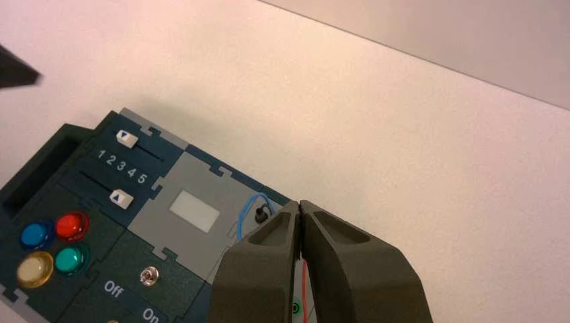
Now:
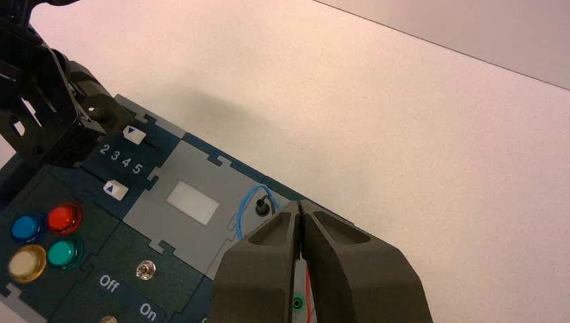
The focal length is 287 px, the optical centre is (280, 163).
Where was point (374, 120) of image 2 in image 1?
[368, 132]
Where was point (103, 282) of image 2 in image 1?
[107, 288]
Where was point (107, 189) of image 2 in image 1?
[113, 198]
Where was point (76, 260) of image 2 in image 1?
[82, 266]
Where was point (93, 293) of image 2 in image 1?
[97, 298]
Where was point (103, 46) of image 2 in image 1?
[110, 61]
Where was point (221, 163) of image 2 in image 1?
[222, 174]
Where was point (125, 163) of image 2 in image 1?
[130, 173]
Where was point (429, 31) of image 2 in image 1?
[421, 49]
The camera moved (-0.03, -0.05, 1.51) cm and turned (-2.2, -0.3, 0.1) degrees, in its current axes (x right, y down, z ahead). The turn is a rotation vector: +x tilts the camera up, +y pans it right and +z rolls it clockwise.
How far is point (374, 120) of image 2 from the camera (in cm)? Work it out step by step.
Match in image 1: (368, 132)
Lens distortion: small
Corrected for the turn = (368, 132) rotated by (2.2, 0.3, -0.1) degrees = (370, 121)
Parallax in x = 370 − 374 = -4 px, too small to triangulate
Estimated depth ≈ 40.4 cm
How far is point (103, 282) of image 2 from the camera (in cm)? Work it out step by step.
Match in image 1: (107, 288)
Lens distortion: small
Corrected for the turn = (107, 288) rotated by (2.2, 0.3, -0.1) degrees = (112, 275)
Parallax in x = 112 − 103 = 9 px, too small to triangulate
Estimated depth ≈ 25.8 cm
